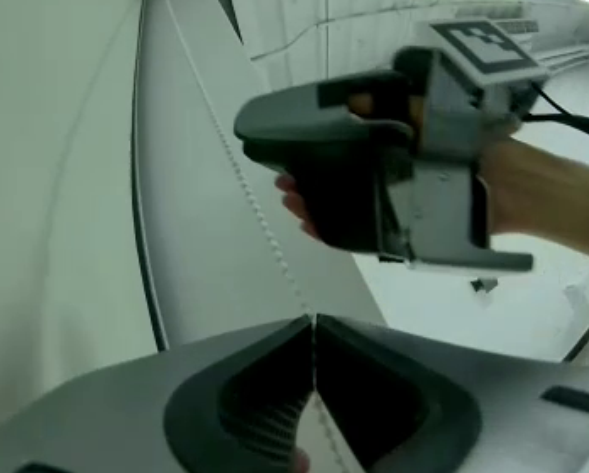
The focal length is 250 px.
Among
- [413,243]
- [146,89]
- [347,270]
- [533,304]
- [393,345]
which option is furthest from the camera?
[533,304]

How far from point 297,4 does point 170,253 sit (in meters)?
1.72

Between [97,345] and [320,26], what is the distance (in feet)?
6.54

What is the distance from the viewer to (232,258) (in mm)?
305

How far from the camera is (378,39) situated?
1.63m

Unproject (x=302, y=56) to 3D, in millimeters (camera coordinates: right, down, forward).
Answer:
(39, -1323, 1605)

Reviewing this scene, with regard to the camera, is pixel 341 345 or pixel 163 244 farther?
pixel 163 244

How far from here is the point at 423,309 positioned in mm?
1675

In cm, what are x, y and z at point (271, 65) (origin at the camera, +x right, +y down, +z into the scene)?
(-18.6, -123.0, 159.7)

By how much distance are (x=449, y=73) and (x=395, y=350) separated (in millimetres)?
122

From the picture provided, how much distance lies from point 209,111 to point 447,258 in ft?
1.31

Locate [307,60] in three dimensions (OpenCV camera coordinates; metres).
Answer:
(0.079, -1.326, 1.647)

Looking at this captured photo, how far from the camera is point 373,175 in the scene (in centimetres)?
12.8

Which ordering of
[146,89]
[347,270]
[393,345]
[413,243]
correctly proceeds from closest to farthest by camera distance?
[393,345] < [413,243] < [347,270] < [146,89]

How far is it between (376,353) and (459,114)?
0.337ft

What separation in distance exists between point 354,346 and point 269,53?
1.93m

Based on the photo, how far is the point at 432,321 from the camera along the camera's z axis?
1.65 meters

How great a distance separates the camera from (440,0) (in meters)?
1.37

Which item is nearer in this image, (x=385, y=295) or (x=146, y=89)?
(x=146, y=89)

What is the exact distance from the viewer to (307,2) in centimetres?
121.4

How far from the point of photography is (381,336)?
0.09 m

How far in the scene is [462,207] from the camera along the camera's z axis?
10.4 cm
